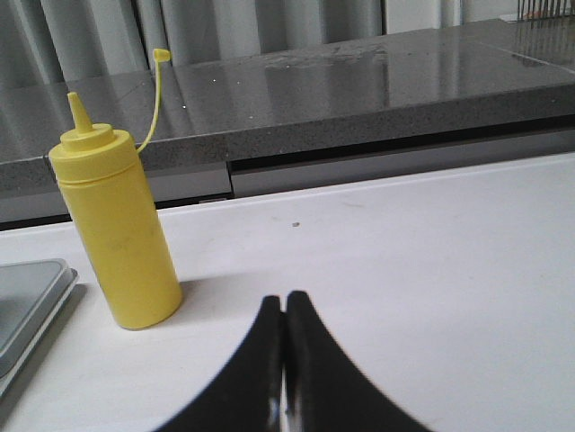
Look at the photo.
- true length of the yellow bottle: 0.20 meters
